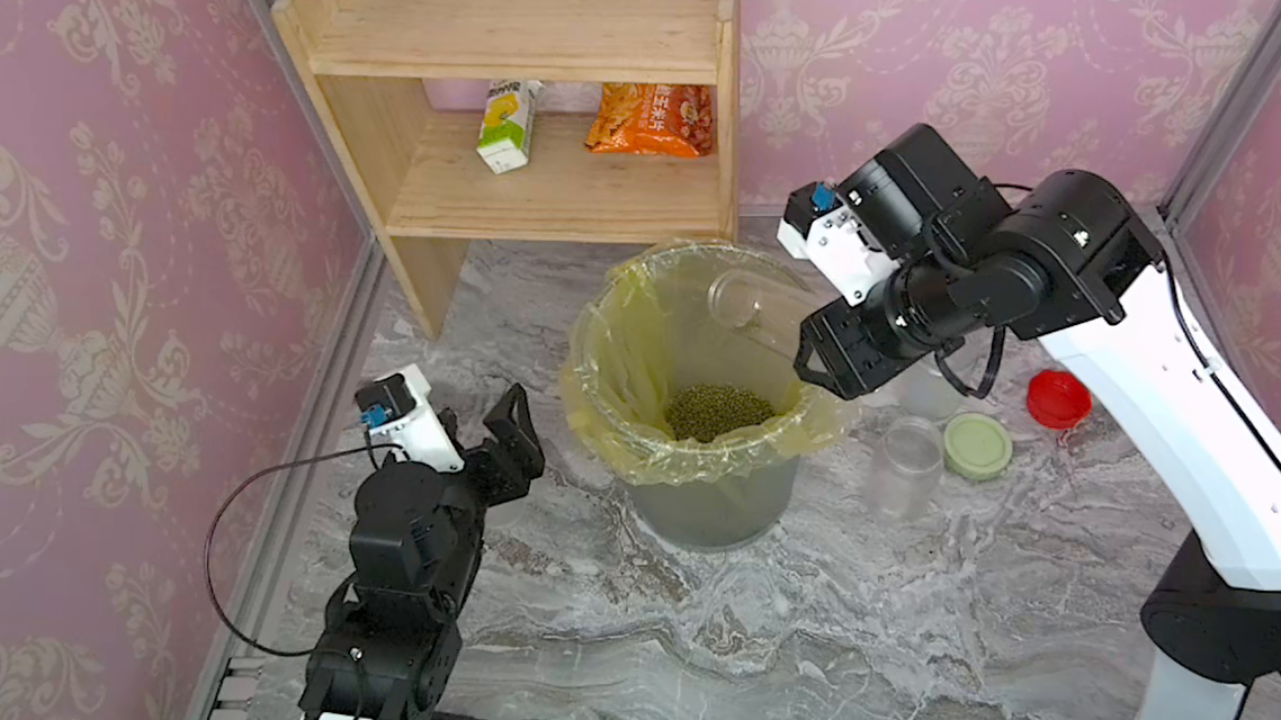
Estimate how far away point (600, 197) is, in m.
0.951
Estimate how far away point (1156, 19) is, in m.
1.021
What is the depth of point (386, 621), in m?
0.586
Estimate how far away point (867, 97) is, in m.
1.104
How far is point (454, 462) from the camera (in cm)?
65.7
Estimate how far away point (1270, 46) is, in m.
1.020
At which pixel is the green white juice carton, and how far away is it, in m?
(505, 138), 0.943 m
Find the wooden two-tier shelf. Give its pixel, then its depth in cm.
(361, 18), 80.3 cm
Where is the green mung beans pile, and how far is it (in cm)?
(702, 413), 97.5 cm
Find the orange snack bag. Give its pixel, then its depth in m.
(632, 118), 0.970 m
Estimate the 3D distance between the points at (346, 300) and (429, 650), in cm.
75.9
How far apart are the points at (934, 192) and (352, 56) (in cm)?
56.1
